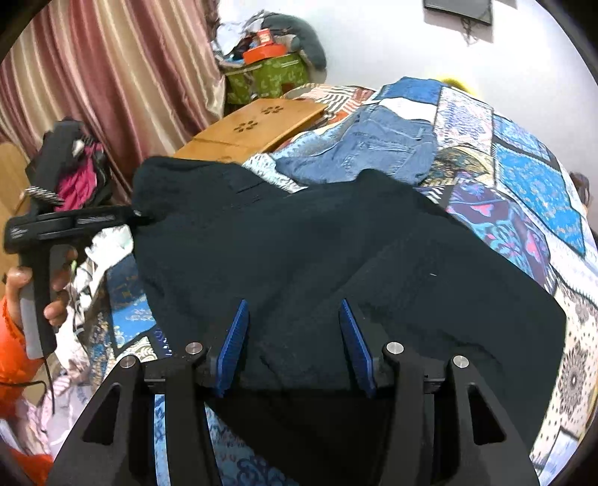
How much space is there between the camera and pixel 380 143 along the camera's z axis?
1.336ft

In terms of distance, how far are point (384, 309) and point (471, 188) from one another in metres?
0.23

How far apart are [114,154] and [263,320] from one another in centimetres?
154.4

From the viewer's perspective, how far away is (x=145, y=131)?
1.07 m

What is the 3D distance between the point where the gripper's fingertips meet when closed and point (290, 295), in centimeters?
1.0

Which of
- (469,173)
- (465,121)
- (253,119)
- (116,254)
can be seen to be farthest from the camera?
(253,119)

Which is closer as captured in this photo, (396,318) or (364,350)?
(364,350)

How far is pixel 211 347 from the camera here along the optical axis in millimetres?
76

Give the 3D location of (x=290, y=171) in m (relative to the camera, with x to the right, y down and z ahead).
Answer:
(-0.005, -0.129, 0.369)

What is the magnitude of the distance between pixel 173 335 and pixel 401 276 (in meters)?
0.15

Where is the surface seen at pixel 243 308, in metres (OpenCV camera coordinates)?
(-0.023, 0.028, 0.102)

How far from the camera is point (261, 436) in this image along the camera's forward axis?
0.275 ft

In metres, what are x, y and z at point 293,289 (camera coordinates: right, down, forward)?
(0.000, 0.024, 0.132)

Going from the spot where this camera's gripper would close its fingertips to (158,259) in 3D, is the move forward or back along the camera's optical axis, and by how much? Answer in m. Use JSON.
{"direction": "forward", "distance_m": 0.038}

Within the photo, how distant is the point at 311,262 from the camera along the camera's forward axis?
14.2cm

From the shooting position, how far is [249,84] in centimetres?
124.0

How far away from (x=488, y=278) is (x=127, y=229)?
0.79m

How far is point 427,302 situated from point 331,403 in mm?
81

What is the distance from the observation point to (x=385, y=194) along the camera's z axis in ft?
0.58

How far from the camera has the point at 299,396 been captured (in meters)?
0.10

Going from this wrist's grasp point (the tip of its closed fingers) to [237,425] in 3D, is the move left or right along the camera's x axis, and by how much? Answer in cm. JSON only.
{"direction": "left", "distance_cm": 2.9}

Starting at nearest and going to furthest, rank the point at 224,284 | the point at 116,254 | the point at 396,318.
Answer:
the point at 396,318, the point at 224,284, the point at 116,254

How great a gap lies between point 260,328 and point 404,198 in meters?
0.15

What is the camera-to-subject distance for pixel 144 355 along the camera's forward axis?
12.4 centimetres

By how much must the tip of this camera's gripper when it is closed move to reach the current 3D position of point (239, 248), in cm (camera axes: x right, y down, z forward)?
(-3.8, -3.6, 2.8)

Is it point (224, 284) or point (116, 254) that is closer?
point (224, 284)
